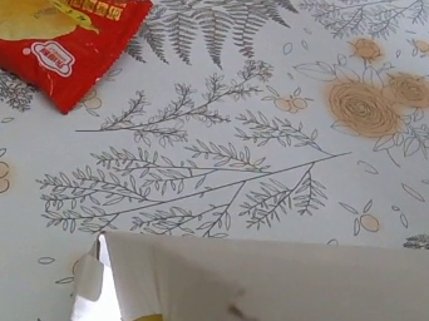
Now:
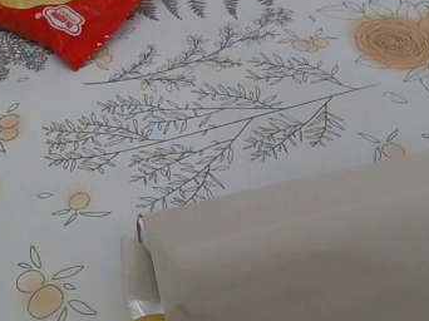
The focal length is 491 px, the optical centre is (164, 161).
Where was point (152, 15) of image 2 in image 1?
[138, 56]
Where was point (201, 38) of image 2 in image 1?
[189, 87]
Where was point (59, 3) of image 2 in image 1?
[48, 38]
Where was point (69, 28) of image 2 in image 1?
[60, 68]
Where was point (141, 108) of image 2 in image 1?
[136, 163]
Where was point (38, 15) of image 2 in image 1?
[26, 51]
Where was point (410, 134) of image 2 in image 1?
[382, 206]
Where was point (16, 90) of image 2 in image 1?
[2, 133]
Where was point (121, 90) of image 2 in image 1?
[114, 142]
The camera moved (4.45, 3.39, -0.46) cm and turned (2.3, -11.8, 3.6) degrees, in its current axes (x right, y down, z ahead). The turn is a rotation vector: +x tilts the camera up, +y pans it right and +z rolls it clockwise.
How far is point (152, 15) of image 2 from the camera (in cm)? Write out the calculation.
Same point in image 1: (138, 56)
Lens distortion: small
Without the rotation = (138, 56) rotated by (-2.3, 11.8, -3.6) degrees = (234, 74)
Shift in x = 234 − 152 = 82 px
Pixels from centre = 234 − 164 = 70 px
Depth = (focal length × move right − pixels from centre × move ahead) ÷ shift = (491 × 4.45 − 70 × (-0.46)) ÷ 82 = (2184.95 − (-32.2)) ÷ 82 = 2217.15 ÷ 82 = 27.0 cm
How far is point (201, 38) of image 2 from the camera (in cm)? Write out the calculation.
Same point in image 1: (189, 87)
Lens distortion: small
Without the rotation = (189, 87) rotated by (-2.3, 11.8, -3.6) degrees = (288, 100)
Shift in x = 288 − 201 = 87 px
Pixels from centre = 288 − 164 = 124 px
Depth = (focal length × move right − pixels from centre × move ahead) ÷ shift = (491 × 4.45 − 124 × (-0.46)) ÷ 87 = (2184.95 − (-57.04)) ÷ 87 = 2241.99 ÷ 87 = 25.8 cm
